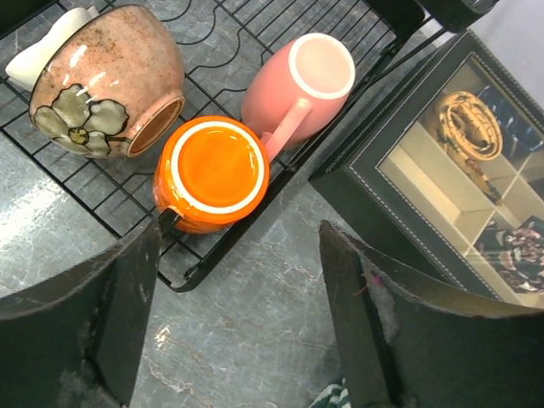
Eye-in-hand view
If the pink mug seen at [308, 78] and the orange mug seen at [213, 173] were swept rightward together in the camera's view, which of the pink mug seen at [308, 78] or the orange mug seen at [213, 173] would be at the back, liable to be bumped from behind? the orange mug
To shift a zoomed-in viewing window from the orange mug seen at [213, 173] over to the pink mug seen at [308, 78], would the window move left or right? right
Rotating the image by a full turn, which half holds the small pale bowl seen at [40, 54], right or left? left
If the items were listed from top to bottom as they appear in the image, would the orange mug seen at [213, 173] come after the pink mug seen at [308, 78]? yes
